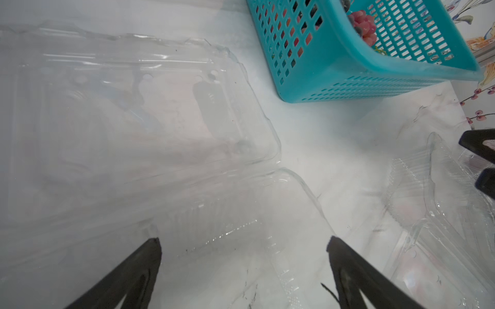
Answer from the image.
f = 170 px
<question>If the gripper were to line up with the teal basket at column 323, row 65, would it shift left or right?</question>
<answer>right</answer>
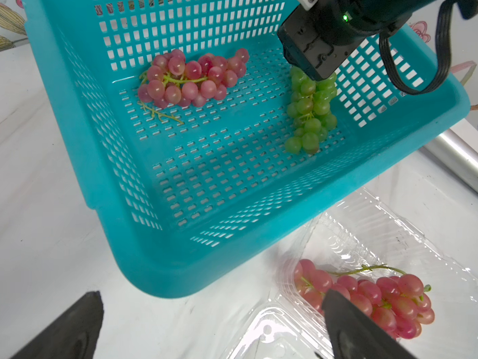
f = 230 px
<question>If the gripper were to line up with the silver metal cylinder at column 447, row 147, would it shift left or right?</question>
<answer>right</answer>
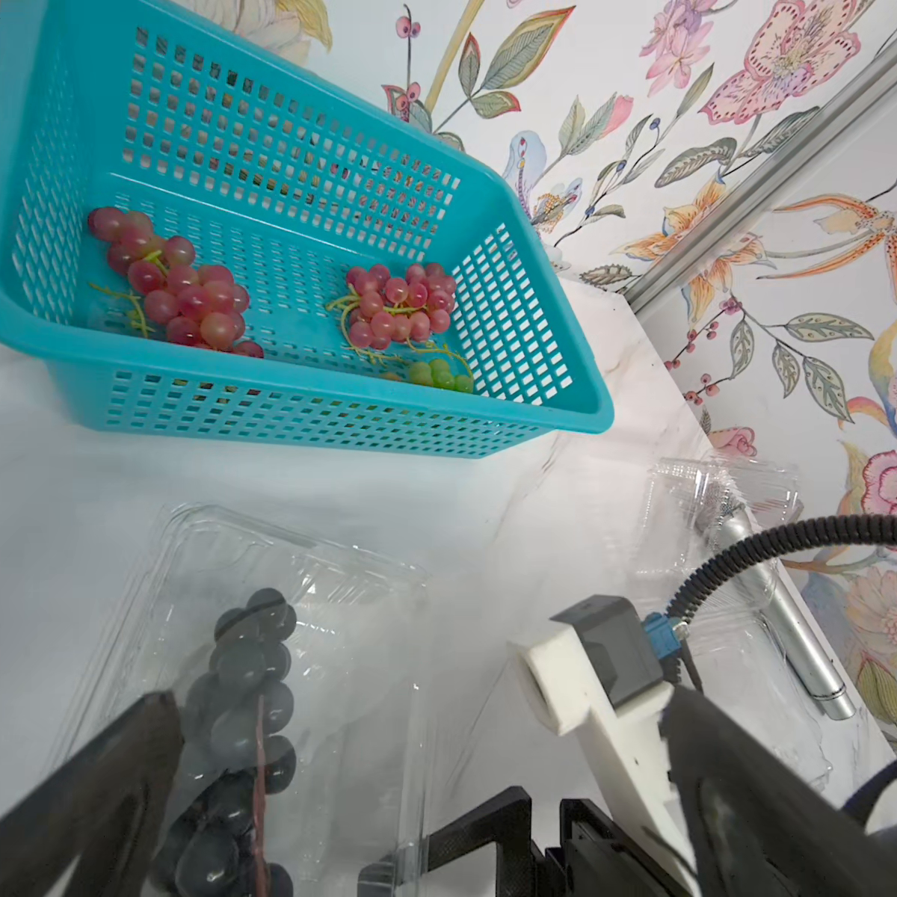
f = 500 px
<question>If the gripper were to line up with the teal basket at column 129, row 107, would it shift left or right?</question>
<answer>left</answer>
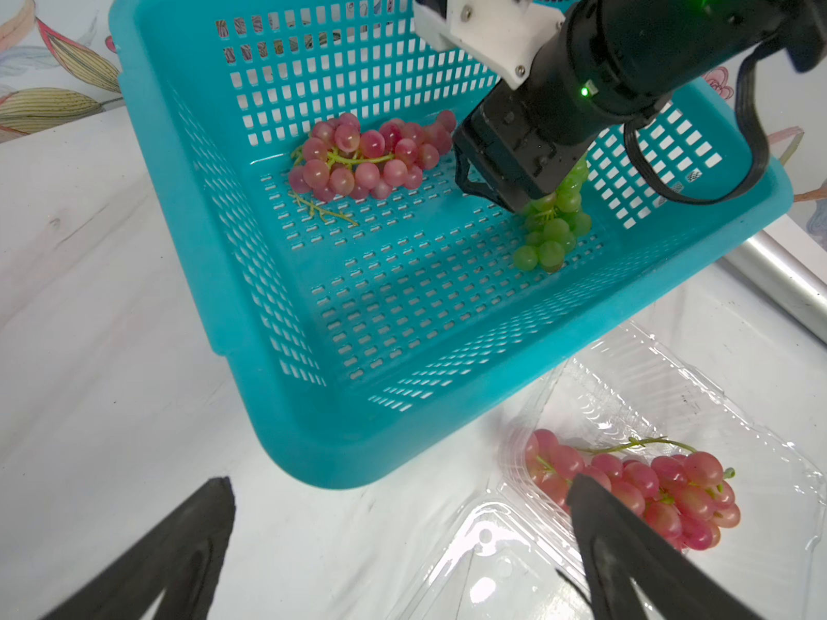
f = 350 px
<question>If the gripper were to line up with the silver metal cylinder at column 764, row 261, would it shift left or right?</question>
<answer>right</answer>
